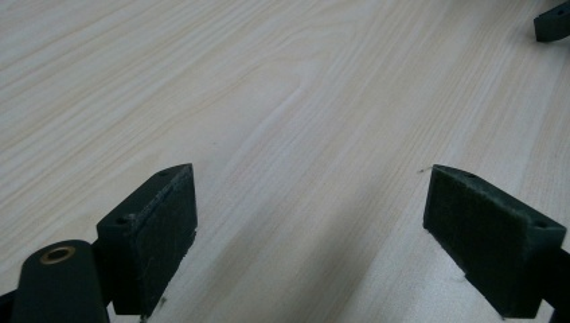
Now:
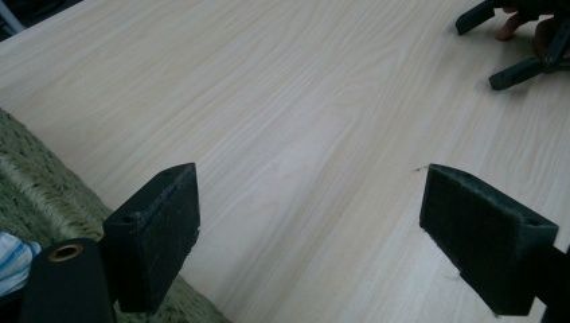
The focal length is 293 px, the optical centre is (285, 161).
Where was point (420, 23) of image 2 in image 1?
out of view
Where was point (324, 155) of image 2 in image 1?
[245, 140]
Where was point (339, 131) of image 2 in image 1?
[278, 99]
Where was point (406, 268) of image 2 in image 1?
out of view
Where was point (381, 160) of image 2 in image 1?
[345, 151]
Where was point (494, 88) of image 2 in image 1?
[539, 39]
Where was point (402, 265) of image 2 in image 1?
out of view
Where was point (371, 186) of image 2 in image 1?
[323, 198]
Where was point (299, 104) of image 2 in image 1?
[217, 56]
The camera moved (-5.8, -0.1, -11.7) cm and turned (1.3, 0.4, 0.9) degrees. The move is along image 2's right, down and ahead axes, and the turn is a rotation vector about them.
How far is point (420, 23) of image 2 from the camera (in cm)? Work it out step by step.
In image 1: out of view, so can't triangulate
Depth: about 37.6 cm
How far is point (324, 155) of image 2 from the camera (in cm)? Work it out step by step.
In image 1: (245, 140)
Lens distortion: small
Corrected for the turn = (245, 140) rotated by (-1.3, -0.4, -0.9) degrees = (243, 147)
Parallax in x = 243 - 324 = -81 px
Pixels from centre = 243 - 285 = -42 px
Depth = (focal length * move right - pixels from centre * move ahead) / parallax = (293 * (-5.8) - (-42) * (-11.7)) / (-81) = (-1699.4 - 491.4) / (-81) = -2190.8 / (-81) = 27.0 cm
